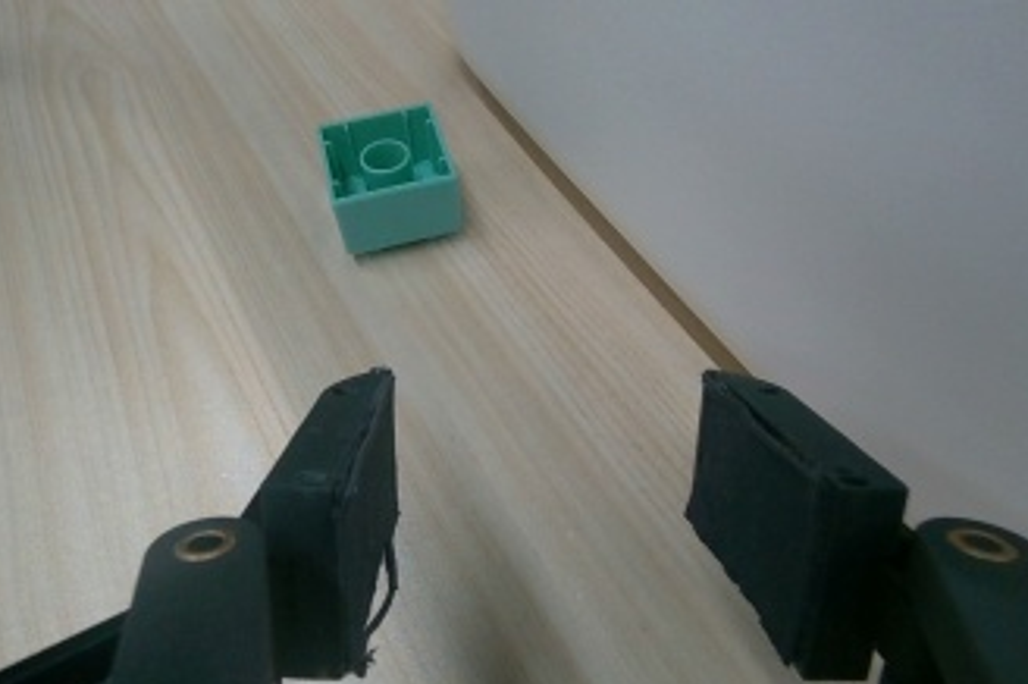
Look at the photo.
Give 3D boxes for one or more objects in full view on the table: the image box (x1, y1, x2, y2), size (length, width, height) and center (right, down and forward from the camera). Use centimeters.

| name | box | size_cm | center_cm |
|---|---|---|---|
| green toy block | [320, 104, 464, 254] | [3.3, 3.2, 2.1] | [-3.3, -4.2, 18.7] |

